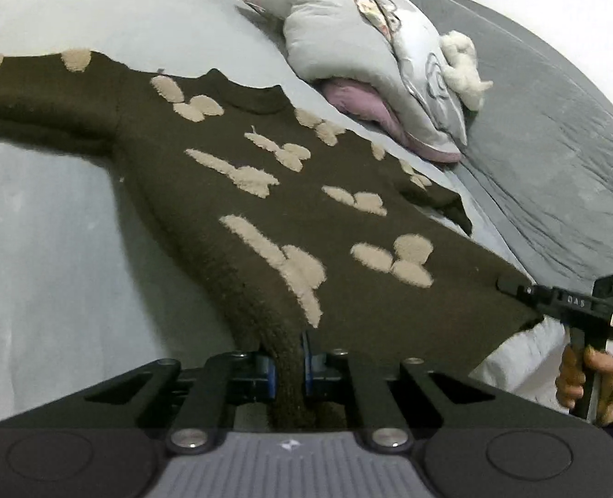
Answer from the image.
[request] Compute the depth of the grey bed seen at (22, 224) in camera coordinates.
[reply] 0.174 m.
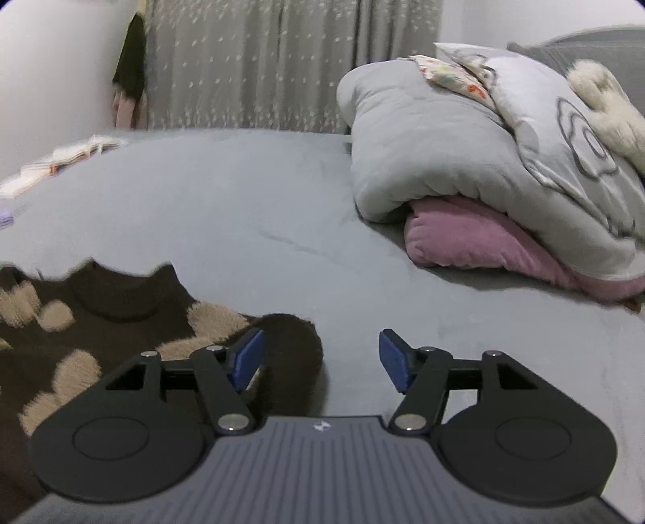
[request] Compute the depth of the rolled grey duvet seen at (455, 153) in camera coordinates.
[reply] 0.313 m.
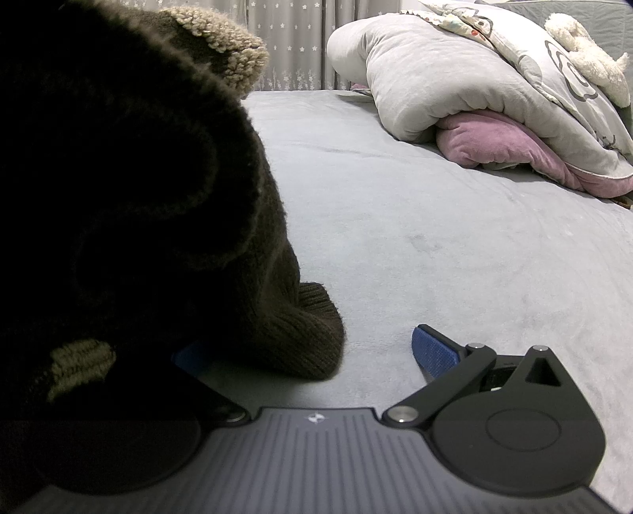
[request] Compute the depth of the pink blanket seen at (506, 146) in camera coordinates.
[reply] 0.339 m.
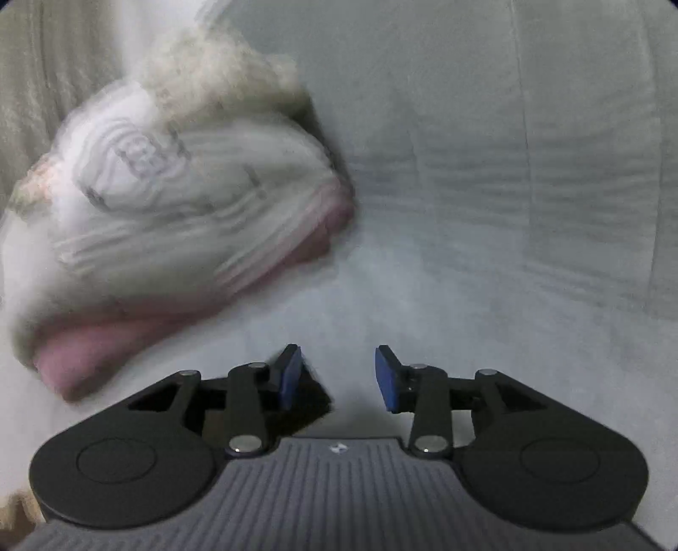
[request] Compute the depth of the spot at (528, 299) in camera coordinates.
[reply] 0.241 m.
